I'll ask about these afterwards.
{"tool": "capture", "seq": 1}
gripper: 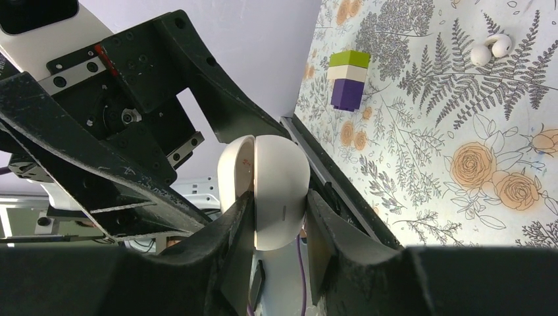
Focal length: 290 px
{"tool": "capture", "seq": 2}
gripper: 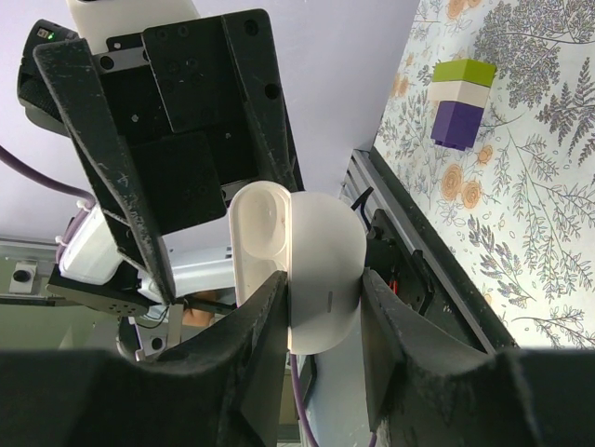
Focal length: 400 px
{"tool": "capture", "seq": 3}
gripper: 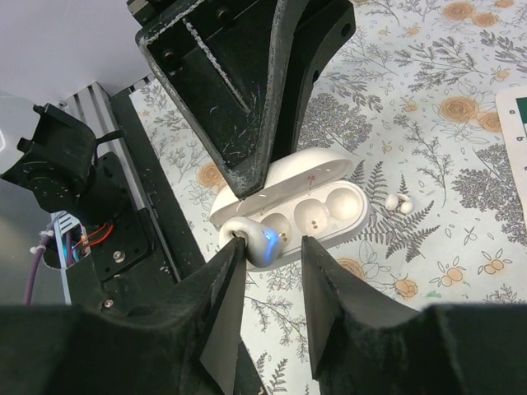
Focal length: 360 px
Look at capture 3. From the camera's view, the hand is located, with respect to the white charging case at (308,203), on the left.
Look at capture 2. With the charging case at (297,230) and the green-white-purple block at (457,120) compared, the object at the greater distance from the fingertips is the green-white-purple block.
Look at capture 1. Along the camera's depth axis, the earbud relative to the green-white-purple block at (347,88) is closer.
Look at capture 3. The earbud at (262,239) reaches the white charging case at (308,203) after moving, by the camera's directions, 0.8 in to the right, 0.6 in up and 0.5 in forward.
